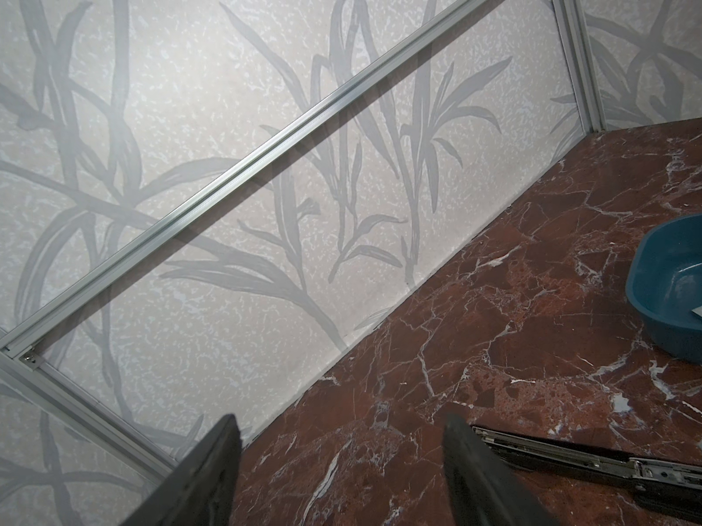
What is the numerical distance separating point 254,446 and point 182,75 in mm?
623

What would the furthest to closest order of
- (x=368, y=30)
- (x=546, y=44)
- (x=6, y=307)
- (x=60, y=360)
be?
(x=546, y=44) > (x=368, y=30) > (x=60, y=360) > (x=6, y=307)

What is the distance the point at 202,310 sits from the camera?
21.15 inches

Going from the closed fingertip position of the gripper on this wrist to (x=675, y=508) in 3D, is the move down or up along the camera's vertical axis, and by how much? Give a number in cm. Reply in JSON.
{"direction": "down", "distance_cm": 12.8}

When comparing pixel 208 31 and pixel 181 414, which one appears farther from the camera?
pixel 181 414

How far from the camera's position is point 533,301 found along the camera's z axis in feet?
1.518

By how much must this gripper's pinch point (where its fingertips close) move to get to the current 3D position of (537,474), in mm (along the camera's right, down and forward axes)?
(192, 150, 213)

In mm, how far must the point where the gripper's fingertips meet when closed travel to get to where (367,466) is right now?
381

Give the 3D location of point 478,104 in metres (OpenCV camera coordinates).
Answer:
(0.283, -0.330, 0.667)

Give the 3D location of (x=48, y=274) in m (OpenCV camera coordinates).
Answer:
(-0.471, 0.016, 0.442)

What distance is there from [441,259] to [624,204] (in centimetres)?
31.8

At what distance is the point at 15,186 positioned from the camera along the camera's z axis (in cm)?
41.0

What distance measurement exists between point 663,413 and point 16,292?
822 mm

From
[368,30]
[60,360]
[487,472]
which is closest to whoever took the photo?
[487,472]

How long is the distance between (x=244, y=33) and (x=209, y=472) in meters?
0.594

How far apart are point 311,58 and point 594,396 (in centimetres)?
61.6

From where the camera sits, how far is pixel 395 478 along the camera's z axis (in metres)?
0.379

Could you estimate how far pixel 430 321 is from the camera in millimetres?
554

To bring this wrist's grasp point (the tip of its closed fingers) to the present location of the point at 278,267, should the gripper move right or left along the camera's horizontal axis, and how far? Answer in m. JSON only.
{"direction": "left", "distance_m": 0.138}

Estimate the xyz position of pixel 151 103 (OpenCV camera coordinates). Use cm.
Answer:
(-31.5, -23.6, 45.2)

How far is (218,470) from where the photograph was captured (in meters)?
0.076

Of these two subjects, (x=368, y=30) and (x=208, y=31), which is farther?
(x=368, y=30)

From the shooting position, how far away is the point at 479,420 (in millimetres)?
376

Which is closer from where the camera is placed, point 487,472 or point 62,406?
point 487,472

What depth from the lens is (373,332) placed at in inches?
24.43

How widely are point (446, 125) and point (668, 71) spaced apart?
444 millimetres

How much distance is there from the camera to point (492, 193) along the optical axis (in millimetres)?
726
